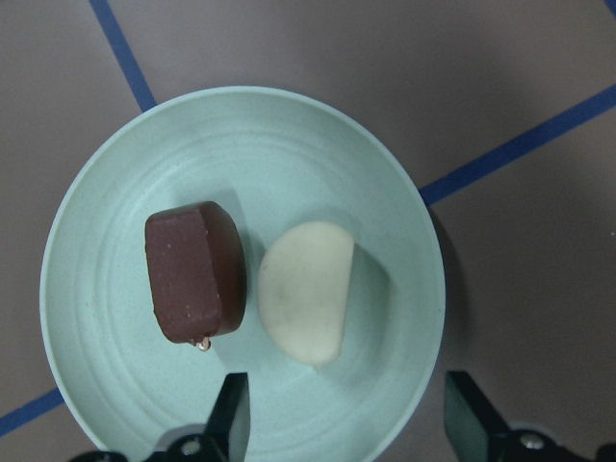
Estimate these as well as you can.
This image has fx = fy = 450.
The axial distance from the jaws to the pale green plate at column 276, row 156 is 8.3 cm.
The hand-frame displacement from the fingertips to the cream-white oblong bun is 1.5 cm left, 3.7 cm up and 3.8 cm forward.
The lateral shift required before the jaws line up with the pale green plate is 3.0 cm left.
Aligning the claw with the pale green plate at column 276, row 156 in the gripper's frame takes 3.0 cm left and 8.9 cm up.
